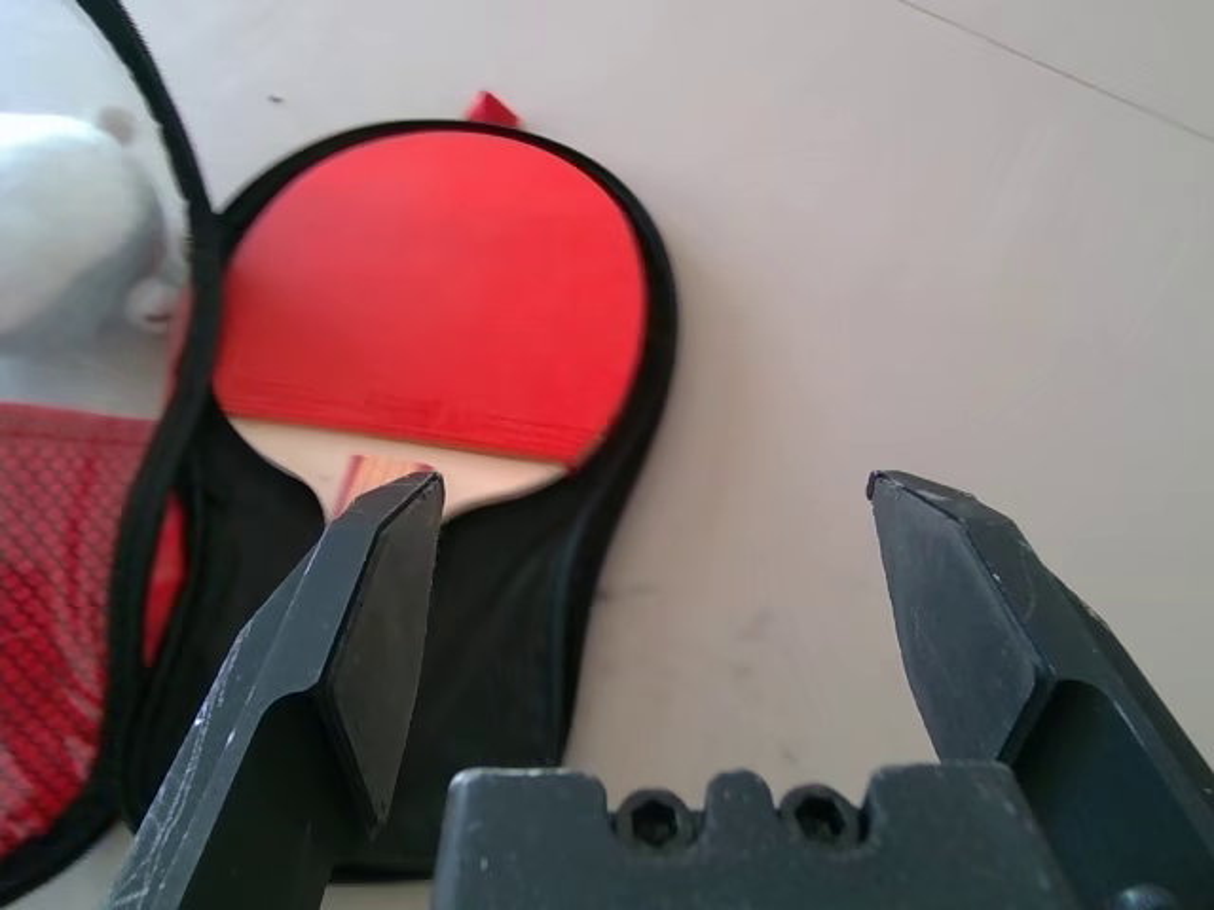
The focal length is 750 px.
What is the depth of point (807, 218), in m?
0.318
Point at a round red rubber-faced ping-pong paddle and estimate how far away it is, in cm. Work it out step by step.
Position in the image: (437, 298)
Opposite edges: (227, 322), (644, 316)
Size in pixels = sqrt((644 - 227)^2 + (322 - 316)^2) = 417 px
Real size: about 14.4 cm
Depth = focal length * real size / size in pixels = 750 * 14.4 / 417 = 25.9 cm
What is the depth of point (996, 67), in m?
0.374
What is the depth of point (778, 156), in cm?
33.6
